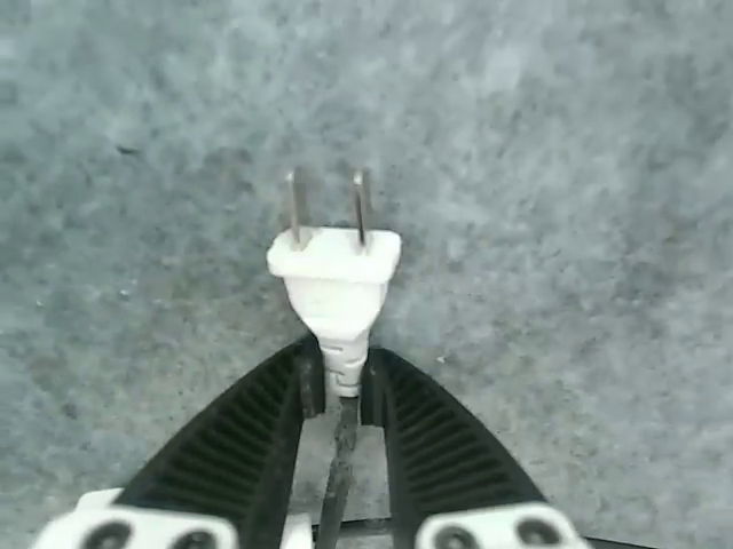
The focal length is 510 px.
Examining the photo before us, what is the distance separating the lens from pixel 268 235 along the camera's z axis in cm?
10.5

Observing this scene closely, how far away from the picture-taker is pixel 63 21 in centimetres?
8.8

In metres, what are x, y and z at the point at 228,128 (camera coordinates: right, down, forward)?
(-0.028, -0.027, 0.096)

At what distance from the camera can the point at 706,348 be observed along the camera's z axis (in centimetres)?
11.6

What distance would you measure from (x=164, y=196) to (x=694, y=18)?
10.1cm

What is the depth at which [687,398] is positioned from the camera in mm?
122

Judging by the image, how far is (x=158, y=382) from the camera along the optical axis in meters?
0.12

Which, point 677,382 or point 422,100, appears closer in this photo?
point 422,100

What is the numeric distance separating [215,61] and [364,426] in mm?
84

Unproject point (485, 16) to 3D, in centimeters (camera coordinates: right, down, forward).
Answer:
(1.8, -4.4, 8.8)

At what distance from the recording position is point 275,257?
100mm

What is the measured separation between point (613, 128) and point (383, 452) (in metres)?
0.09

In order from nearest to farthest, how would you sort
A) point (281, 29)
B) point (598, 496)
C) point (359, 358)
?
1. point (281, 29)
2. point (359, 358)
3. point (598, 496)

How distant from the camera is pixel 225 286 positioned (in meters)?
0.11

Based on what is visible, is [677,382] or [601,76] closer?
[601,76]

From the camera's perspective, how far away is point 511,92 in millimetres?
93

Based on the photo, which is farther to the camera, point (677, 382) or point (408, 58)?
point (677, 382)

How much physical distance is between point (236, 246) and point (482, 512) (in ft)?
0.22

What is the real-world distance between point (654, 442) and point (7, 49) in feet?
0.53

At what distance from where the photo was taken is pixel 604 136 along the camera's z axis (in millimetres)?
96

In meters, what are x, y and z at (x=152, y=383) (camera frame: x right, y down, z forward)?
(-0.052, 0.025, 0.121)

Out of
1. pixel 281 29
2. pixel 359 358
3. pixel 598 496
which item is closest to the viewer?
pixel 281 29

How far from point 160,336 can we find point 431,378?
6.0cm
